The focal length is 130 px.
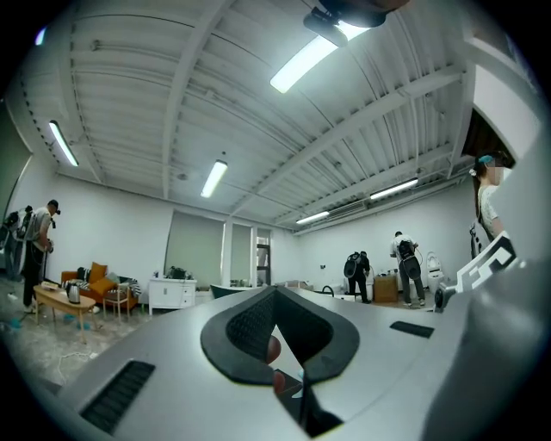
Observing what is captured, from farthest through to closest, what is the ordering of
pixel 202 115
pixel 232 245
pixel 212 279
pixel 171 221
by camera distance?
1. pixel 232 245
2. pixel 212 279
3. pixel 171 221
4. pixel 202 115

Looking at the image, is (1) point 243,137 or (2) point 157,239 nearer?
(1) point 243,137

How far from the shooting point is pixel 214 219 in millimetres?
3743

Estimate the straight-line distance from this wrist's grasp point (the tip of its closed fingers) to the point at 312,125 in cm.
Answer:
202.7

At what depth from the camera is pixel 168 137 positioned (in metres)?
1.270

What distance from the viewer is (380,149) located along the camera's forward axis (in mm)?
1739

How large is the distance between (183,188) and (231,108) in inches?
90.12

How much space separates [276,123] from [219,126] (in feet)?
2.562

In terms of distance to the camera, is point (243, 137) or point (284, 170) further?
point (284, 170)

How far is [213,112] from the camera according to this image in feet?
4.091

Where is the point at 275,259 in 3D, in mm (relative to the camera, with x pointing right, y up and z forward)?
(42, -1459, 4821)

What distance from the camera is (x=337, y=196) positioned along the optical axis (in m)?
3.097

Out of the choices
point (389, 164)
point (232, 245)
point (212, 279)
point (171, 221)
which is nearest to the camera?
point (389, 164)

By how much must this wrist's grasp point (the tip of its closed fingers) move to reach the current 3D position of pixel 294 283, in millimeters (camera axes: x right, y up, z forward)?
(608, -1867, 3631)

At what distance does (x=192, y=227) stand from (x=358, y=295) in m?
5.135

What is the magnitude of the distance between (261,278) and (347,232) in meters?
3.463

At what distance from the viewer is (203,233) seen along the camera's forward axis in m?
3.445

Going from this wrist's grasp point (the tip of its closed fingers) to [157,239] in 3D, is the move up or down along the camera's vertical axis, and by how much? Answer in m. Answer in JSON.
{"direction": "down", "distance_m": 0.383}

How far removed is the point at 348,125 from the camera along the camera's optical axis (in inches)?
52.42

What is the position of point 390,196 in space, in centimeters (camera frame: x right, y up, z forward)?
(347.7, 74.3, 311.3)

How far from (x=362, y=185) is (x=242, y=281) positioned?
430.3cm

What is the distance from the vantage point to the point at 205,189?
226.7 cm

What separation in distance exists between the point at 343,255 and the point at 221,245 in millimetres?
4030

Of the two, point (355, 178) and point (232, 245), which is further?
point (232, 245)

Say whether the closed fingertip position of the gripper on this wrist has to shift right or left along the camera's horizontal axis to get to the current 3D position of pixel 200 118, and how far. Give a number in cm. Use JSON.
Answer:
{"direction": "left", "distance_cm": 97.6}

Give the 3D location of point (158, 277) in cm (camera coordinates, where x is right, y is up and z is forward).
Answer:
(-236.2, -115.1, 199.8)

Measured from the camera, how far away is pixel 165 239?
8.862ft
